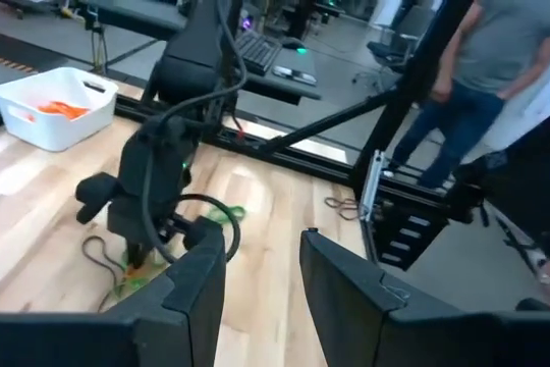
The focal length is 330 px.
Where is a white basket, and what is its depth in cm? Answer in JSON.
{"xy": [53, 133], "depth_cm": 57.6}
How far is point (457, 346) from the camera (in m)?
0.041
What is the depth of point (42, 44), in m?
3.297
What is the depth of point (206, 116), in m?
0.362
